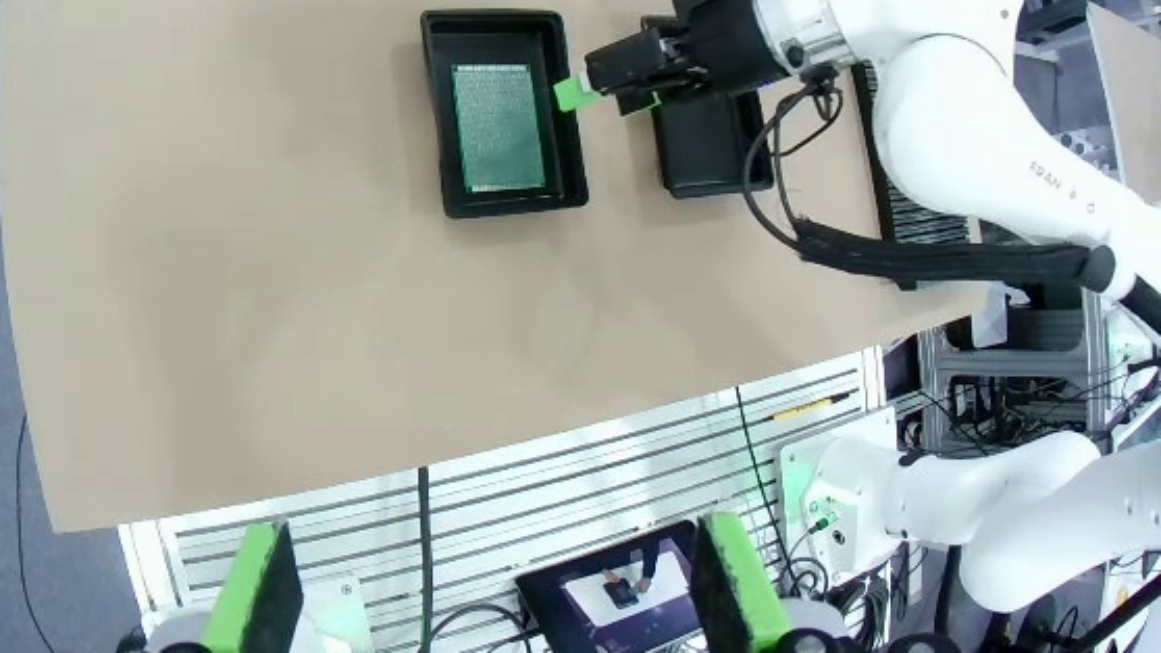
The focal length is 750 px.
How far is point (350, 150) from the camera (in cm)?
63.4
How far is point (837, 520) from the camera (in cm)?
93.9
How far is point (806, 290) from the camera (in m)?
0.82
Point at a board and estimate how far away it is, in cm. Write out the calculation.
Position in the image: (504, 129)
Opposite edges: (490, 65), (506, 189)
Apparent size = sqrt((506 - 490)^2 + (189 - 65)^2) = 125 px
Actual size ≈ 11.9 cm
Distance = focal length * actual size / apparent size = 750 * 11.9 / 125 = 71.4 cm
